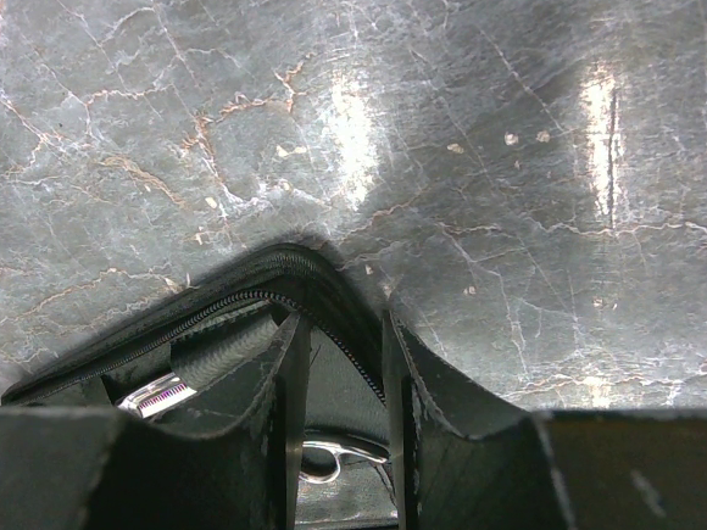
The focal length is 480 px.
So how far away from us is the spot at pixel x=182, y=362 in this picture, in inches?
approx. 6.9 in
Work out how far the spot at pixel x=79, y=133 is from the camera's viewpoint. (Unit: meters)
approx. 0.150 m
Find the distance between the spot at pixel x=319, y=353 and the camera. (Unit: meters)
approx. 0.158 m
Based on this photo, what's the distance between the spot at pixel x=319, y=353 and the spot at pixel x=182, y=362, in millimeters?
approx. 56 mm
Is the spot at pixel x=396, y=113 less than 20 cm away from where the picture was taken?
yep
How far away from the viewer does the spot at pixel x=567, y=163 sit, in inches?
approx. 4.4 in
